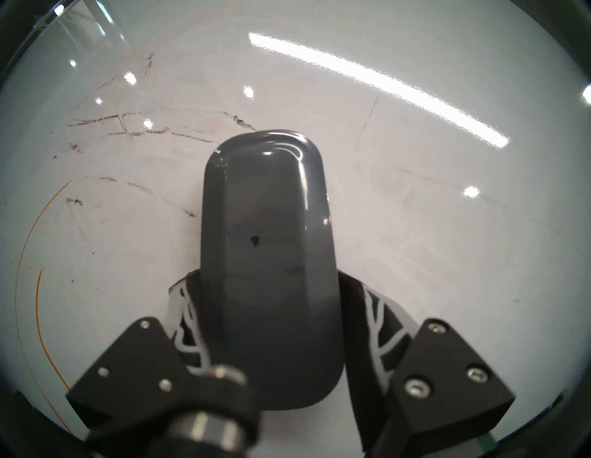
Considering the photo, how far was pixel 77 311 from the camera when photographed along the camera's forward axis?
0.113 metres

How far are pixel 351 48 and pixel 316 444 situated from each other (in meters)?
0.253

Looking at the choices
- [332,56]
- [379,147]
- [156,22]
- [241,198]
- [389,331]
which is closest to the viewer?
[389,331]

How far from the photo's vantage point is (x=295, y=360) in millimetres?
97

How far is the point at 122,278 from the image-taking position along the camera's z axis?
11.8cm

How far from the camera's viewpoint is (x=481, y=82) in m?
0.144

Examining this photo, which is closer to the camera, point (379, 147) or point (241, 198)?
point (241, 198)

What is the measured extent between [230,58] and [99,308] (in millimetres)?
194

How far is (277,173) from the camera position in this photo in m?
0.106

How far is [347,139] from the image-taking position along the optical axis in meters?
0.134

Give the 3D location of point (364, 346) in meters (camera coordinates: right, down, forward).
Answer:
(0.026, 0.045, 0.078)

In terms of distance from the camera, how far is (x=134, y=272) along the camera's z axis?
0.389ft

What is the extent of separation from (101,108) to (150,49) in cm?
7.1

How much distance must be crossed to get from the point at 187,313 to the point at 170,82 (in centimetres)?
16.8

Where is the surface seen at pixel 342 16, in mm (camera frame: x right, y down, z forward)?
(43, -181, 167)

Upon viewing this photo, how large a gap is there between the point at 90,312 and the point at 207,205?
0.336 ft

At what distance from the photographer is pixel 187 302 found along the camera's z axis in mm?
88

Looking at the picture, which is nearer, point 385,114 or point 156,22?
point 385,114

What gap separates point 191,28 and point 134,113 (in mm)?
103

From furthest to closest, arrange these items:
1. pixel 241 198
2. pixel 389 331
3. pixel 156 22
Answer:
pixel 156 22
pixel 241 198
pixel 389 331

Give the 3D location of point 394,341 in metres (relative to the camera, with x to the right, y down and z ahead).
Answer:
(0.036, 0.042, 0.074)

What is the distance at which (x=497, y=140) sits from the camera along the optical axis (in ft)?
0.426

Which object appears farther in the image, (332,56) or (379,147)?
(332,56)
